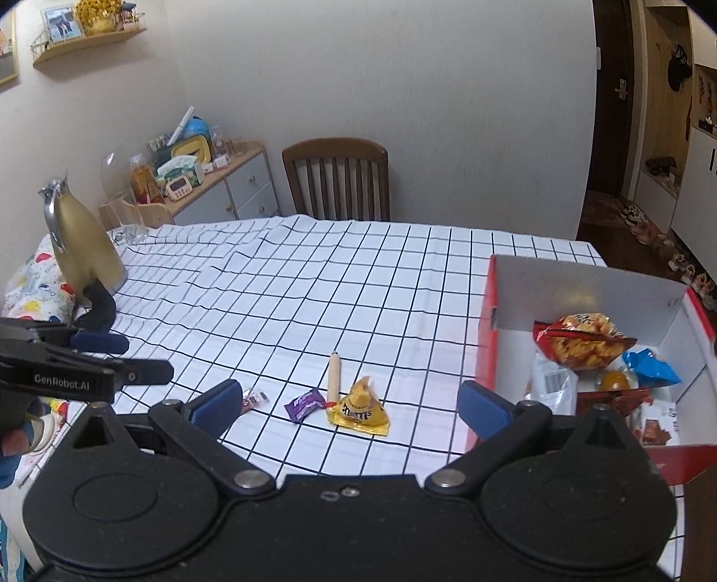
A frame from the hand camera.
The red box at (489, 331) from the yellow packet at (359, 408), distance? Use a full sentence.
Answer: A straight line from the red box at (489, 331) to the yellow packet at (359, 408) would be 5.4 inches long.
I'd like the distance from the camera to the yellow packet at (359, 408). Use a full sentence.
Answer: From the lens, the yellow packet at (359, 408) is about 11.9 inches away.
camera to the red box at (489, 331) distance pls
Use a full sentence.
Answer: The red box at (489, 331) lies at roughly 10.6 inches from the camera.
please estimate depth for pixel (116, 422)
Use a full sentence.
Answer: Pixel (116, 422) appears at a camera distance of 2.6 inches.
